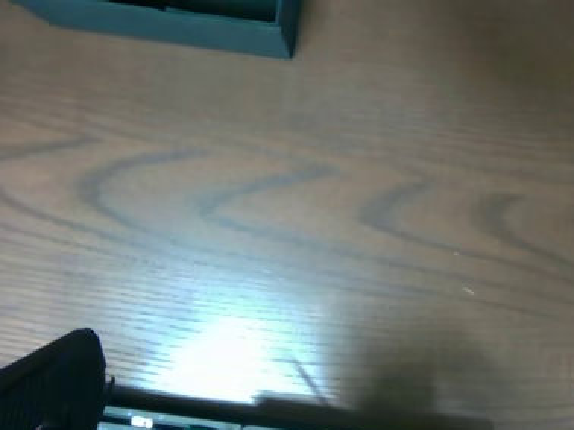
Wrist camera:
offset from gripper axis to the box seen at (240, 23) ... Left: 6.8cm, up: 3.2cm.
end effector approach distance the box ... 28.3cm.
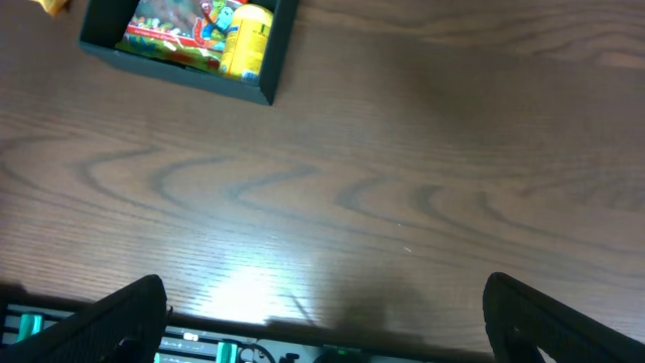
offset from gripper axis to the box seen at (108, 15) ... Left: 24.8cm, up: 8.9cm.
end effector approach distance the box ... 34.8cm.
